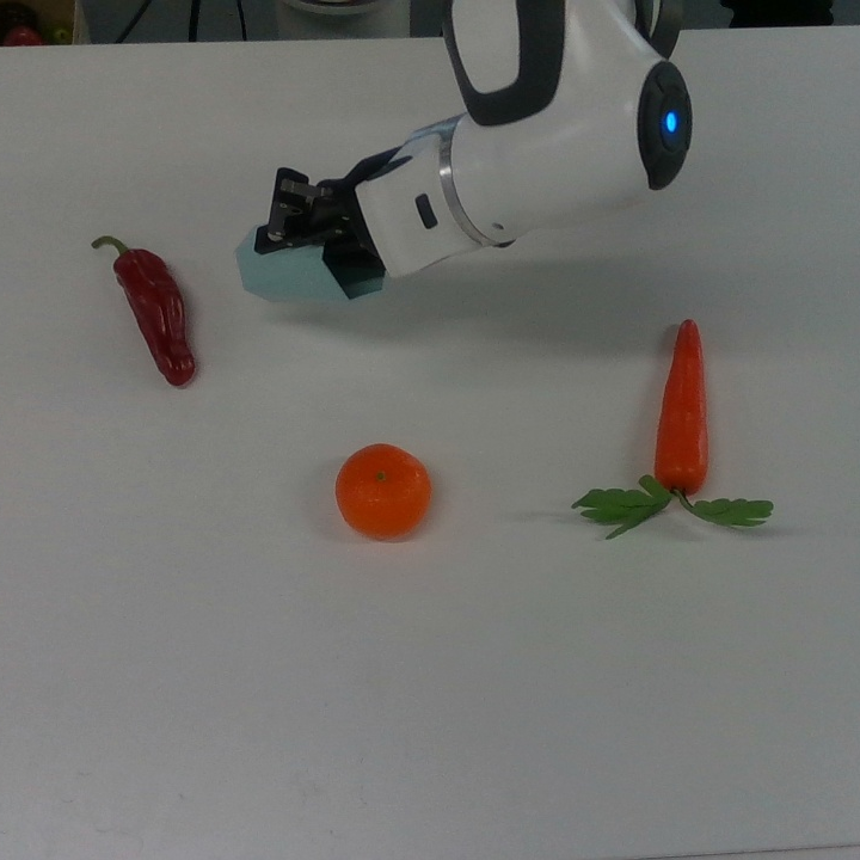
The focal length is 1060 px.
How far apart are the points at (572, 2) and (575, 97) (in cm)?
5.3
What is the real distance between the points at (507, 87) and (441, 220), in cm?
9.5
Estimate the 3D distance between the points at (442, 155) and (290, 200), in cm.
13.3
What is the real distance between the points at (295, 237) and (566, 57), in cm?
27.6
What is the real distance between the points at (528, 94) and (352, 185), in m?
0.163
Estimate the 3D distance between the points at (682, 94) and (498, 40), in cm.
11.3
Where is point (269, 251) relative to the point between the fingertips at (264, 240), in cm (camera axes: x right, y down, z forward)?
0.5, 1.0, -0.6
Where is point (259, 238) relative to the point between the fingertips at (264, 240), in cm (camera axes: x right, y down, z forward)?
-0.1, 0.2, -1.9
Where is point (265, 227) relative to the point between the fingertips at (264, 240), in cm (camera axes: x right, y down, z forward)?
0.4, -0.7, -2.1
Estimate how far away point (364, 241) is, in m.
0.747
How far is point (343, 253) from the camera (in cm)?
83.0
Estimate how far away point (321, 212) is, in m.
0.764
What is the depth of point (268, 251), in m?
0.846
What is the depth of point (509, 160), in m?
0.640
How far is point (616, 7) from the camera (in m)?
0.621
